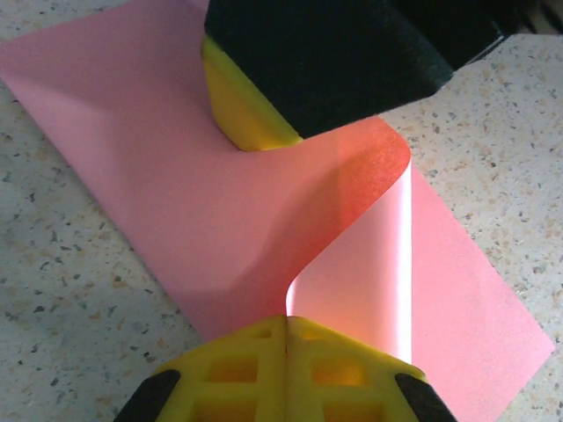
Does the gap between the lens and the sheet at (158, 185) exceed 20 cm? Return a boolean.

false

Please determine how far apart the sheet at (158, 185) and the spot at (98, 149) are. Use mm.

Estimated: 23 mm.

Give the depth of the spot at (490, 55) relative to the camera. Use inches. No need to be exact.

The spot at (490, 55) sits about 6 in away.

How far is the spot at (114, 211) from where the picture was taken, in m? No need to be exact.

The spot at (114, 211) sits about 0.11 m away.

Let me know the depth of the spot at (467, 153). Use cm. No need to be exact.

I'd say 14 cm.

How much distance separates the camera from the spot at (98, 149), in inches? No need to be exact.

Depth: 4 in.

